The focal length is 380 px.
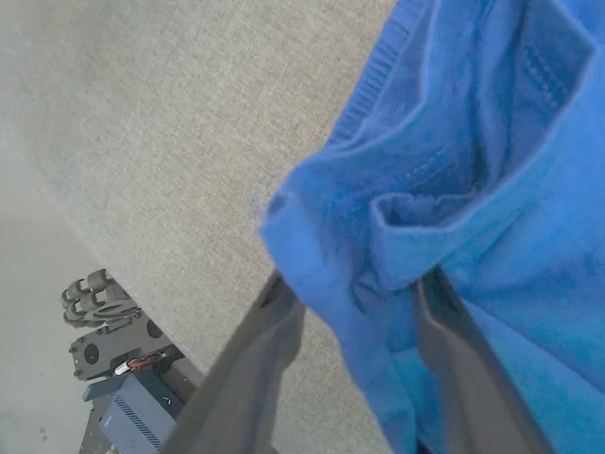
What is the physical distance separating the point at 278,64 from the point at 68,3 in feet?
0.518

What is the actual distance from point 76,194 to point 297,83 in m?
0.152

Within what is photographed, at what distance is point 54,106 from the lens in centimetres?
23.7

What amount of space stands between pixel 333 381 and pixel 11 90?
275mm

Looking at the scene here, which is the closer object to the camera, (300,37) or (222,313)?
(300,37)

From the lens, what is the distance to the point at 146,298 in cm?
20.6

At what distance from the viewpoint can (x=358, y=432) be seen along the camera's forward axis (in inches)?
6.05

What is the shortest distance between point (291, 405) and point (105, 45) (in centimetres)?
20.9

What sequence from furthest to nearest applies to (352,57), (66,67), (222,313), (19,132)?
(19,132) → (66,67) → (222,313) → (352,57)

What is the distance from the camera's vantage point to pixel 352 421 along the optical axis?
155mm

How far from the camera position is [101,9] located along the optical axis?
0.708 feet

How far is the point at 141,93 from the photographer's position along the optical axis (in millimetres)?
200

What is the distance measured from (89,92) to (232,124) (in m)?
0.104

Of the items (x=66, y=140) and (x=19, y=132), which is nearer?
(x=66, y=140)

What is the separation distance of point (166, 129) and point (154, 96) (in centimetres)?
1.9

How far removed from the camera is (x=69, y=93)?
0.753ft

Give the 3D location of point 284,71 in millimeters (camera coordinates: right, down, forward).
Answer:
(-7, -66, 160)

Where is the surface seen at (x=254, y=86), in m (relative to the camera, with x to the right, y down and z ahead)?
(-0.021, -0.061, 0.166)

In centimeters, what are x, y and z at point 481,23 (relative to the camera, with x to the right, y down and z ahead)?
(5.9, -6.7, 11.6)

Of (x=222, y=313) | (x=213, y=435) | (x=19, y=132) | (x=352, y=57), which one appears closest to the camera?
(x=213, y=435)

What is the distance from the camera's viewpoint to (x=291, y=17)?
0.523 feet

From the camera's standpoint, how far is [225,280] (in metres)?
0.179
